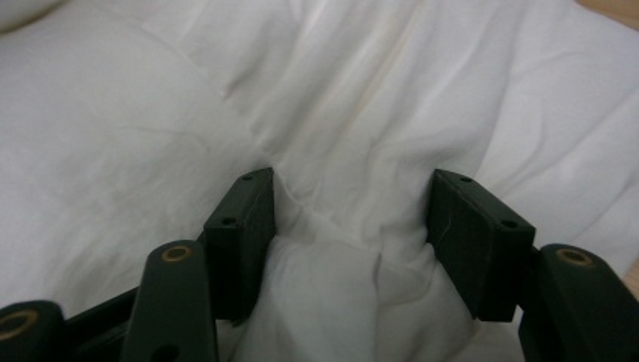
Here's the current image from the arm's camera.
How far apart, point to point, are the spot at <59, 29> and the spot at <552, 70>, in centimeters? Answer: About 23.3 centimeters apart.
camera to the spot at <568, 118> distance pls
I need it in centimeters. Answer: The spot at <568, 118> sits about 12.6 centimeters away.
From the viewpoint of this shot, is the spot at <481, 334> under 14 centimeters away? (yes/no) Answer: Yes
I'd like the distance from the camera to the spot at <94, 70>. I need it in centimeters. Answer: About 14.7 centimeters.
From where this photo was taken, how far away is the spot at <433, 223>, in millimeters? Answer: I'd estimate 103 millimeters.
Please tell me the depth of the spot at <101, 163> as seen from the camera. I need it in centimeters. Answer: It's about 11.8 centimeters away.
